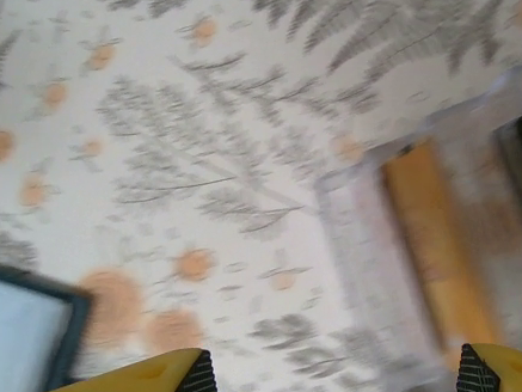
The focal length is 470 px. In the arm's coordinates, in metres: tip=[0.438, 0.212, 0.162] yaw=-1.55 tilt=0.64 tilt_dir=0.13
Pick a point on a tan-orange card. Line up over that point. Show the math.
Tan-orange card: pixel (436, 251)
Where the gripper would land: (358, 316)
Offset right in the picture ~ 0.032 m
Offset up in the picture ~ 0.028 m
Picture right, in the arm's axes = (cos(yaw), sin(yaw)) = (cos(-1.55), sin(-1.55)) = (0.021, -1.000)
Picture up, in the arm's axes = (-sin(yaw), cos(yaw)) = (1.000, 0.021)
Move = offset right * picture right + offset up * picture up = 0.032 * (0.021, -1.000) + 0.028 * (1.000, 0.021) = (0.029, -0.031) m
Target = tip + move = (0.438, 0.212) + (0.029, -0.031) = (0.467, 0.181) m
Length of the move = sqrt(0.029**2 + (-0.031)**2) = 0.042 m
Lined up to begin with (within 0.02 m)? 0.042 >= 0.02, so no
